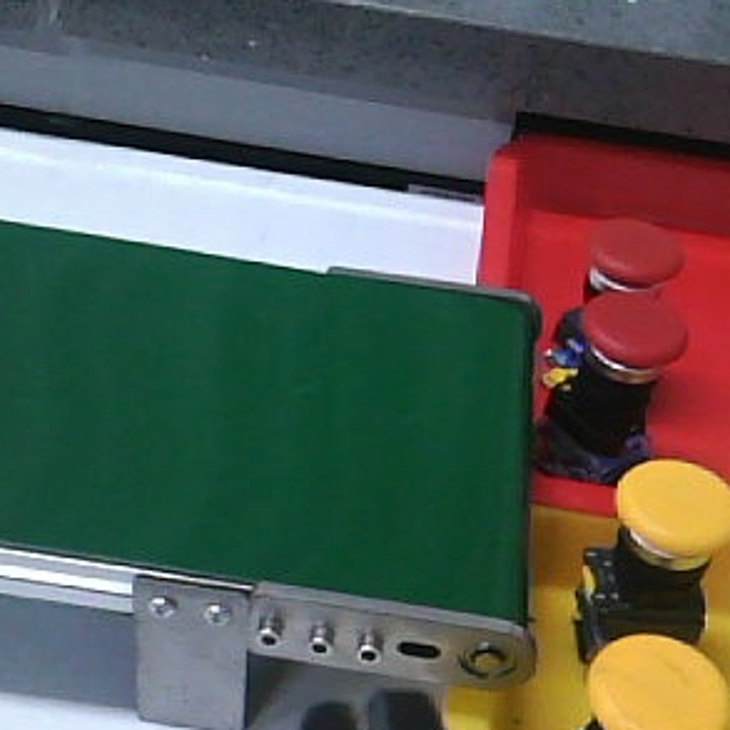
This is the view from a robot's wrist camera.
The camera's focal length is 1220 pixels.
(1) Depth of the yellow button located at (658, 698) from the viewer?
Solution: Roughly 12.5 inches.
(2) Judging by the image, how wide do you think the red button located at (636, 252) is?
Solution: Around 1.3 inches, I'd say.
